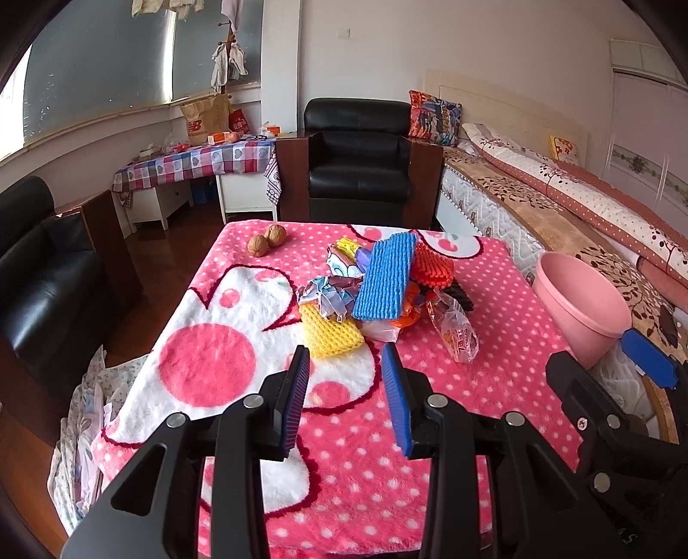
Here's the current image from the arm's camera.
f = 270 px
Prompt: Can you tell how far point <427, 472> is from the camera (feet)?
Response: 0.5 feet

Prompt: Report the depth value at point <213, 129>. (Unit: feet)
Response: 4.9 feet

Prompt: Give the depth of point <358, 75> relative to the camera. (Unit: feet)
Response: 5.0 feet

